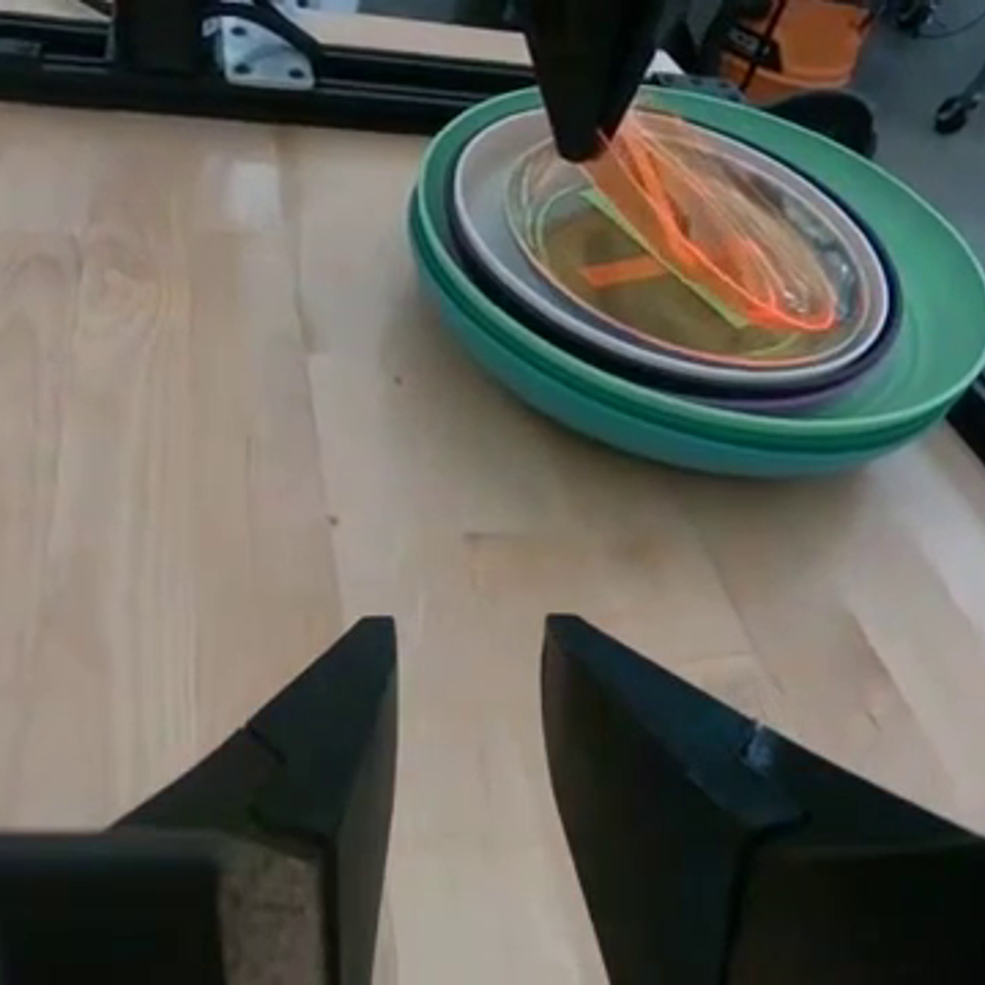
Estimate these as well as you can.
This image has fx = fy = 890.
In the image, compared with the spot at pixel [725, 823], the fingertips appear higher.
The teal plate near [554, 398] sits 22.9 centimetres from the gripper's fingertips.
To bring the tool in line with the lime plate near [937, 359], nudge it right.
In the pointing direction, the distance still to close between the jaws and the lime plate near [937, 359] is 23.6 centimetres.
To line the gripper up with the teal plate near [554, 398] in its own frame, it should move 5.3 centimetres to the right and 2.5 centimetres down.
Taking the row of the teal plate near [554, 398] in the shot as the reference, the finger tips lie below it.
